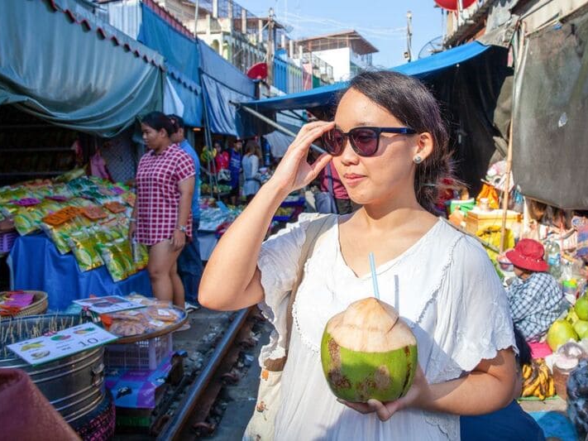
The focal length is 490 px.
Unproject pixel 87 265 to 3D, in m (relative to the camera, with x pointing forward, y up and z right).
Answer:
(5.13, -0.47, -2.16)

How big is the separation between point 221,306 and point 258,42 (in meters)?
28.8

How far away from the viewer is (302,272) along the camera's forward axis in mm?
1663

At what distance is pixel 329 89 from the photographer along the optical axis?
9.57 m

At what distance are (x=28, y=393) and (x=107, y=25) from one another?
21.2 feet

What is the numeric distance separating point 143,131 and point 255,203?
3.74 meters

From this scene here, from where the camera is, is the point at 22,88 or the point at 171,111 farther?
the point at 171,111

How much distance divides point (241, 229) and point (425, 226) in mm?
610

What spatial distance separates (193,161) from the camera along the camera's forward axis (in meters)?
5.09

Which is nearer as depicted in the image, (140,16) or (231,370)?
(231,370)

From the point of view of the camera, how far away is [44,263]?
508 centimetres

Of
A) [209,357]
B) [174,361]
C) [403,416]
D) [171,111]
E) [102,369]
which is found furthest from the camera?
[171,111]

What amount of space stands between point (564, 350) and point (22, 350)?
4043mm

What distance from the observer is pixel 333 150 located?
5.19 ft

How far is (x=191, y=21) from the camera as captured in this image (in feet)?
101

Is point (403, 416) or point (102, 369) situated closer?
point (403, 416)

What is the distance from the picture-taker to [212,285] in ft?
5.01

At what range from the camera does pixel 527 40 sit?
6.41 m

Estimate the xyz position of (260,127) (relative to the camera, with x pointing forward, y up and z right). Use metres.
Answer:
(13.65, 2.56, -0.94)

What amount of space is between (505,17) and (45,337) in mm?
9026

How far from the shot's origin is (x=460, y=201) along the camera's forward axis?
30.5 ft

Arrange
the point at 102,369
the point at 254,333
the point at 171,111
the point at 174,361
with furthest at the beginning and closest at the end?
the point at 171,111 → the point at 254,333 → the point at 174,361 → the point at 102,369

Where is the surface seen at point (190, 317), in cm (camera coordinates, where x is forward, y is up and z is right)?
(602, -118, -126)
